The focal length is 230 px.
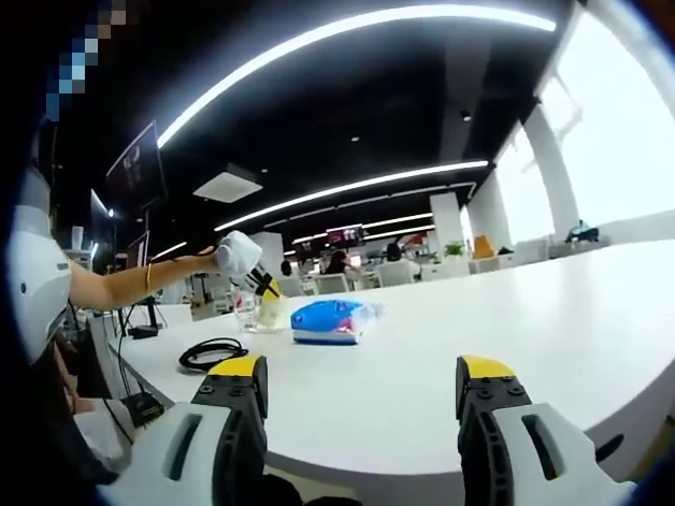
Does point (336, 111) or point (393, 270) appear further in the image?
point (393, 270)

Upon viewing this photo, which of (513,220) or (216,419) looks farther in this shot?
(513,220)

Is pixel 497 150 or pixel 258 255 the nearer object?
pixel 258 255

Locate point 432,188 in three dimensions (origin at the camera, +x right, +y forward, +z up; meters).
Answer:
(2.440, 5.378, 1.694)

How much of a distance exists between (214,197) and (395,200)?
4.332 metres

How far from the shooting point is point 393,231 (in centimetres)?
559.4

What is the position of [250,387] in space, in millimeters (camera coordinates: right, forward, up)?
(-37, 77, -54)

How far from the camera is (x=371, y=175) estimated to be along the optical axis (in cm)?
465.9

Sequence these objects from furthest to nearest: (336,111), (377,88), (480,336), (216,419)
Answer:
(336,111) → (377,88) → (480,336) → (216,419)

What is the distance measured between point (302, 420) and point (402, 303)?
1.845ft

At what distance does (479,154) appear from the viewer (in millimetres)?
3879

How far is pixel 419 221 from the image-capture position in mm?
5542

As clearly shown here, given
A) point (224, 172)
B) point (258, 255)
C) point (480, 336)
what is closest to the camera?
point (480, 336)

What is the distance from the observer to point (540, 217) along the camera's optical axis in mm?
2616

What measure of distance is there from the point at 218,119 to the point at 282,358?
3275 millimetres

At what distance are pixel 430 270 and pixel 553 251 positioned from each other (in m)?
1.971

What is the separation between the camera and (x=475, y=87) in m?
2.116

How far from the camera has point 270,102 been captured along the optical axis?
2377mm

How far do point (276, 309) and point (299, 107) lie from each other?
295.8cm

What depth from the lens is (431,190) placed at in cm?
548.1

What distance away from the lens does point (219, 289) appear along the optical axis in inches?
192.22

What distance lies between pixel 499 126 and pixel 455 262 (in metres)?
2.744

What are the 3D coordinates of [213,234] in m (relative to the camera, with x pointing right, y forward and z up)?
(-3.338, 5.448, 0.499)
